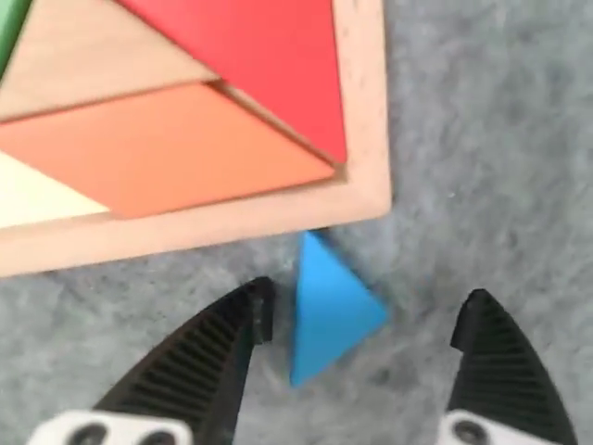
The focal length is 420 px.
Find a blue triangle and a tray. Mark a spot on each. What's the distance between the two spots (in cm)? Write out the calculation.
Blue triangle: pixel (329, 311), depth ≈ 10.8 cm
Tray: pixel (363, 111), depth ≈ 9.0 cm
Difference in the image plane ≈ 4.7 cm
Depth difference = 10.8 − 9.0 = 1.8 cm
Straight-line distance = √(difference in the image plane² + depth difference²) = √(4.7² + 1.8²) = 5.0 cm
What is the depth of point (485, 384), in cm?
8.4
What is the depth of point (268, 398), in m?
0.131
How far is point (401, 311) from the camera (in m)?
0.121
